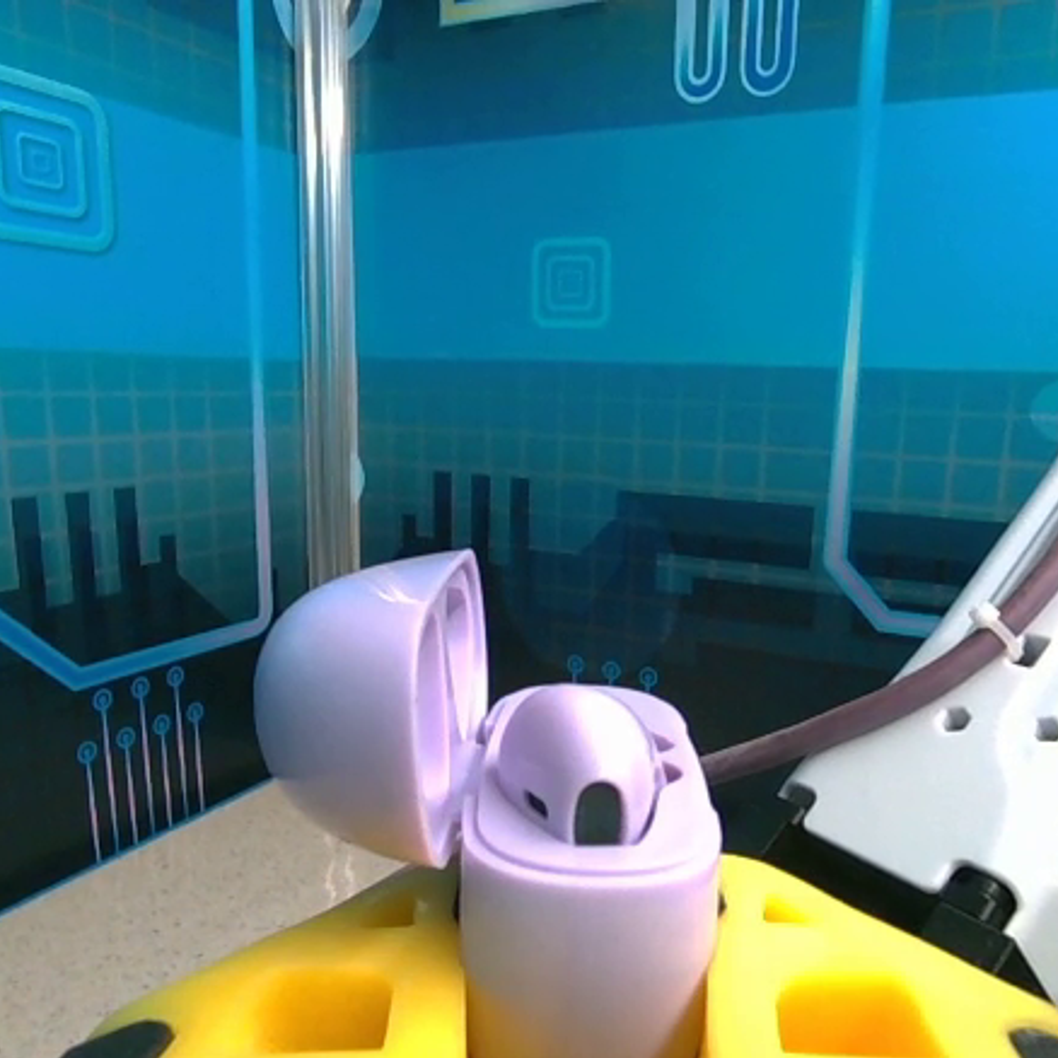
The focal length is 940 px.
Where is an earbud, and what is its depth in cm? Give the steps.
Pixel: (568, 759)
Edge pixels: (505, 715), (650, 812)
Apparent span = √((650 − 505)² + (812 − 715)²) = 174 px
Actual span ≈ 1.3 cm
Distance = focal length × actual span / apparent span = 940 × 1.3 / 174 = 7.0 cm
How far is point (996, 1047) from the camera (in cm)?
5.9
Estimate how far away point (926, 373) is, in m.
0.71
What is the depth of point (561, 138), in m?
0.80
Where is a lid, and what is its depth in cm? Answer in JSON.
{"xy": [370, 670], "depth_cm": 6.7}
